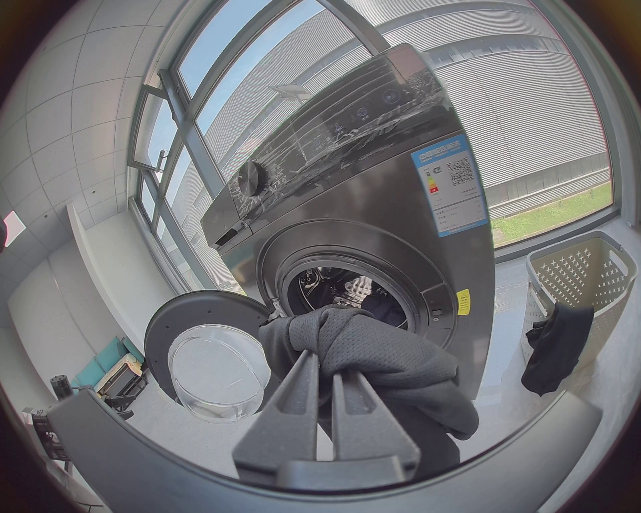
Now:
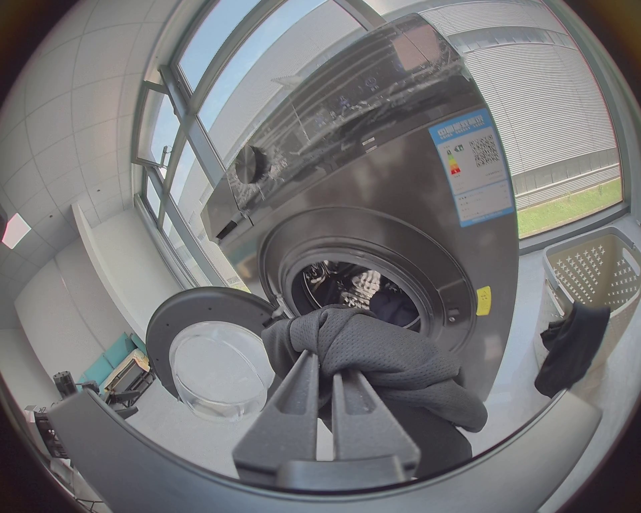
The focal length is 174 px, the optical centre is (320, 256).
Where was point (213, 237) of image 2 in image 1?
[212, 244]
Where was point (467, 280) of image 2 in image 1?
[447, 284]
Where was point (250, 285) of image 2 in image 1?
[245, 289]
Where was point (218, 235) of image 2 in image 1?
[218, 242]
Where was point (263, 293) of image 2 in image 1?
[260, 297]
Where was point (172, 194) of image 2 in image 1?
[167, 198]
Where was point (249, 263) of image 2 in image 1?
[243, 267]
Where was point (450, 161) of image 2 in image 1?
[429, 181]
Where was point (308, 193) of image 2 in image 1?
[305, 206]
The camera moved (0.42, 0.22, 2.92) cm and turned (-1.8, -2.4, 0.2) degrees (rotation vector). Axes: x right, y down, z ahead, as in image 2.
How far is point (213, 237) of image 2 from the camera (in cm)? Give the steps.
In image 1: (212, 244)
Lens distortion: too large to triangulate
Depth: about 41.2 cm
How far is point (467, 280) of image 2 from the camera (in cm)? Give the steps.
In image 1: (447, 284)
Lens distortion: too large to triangulate
Depth: about 18.5 cm
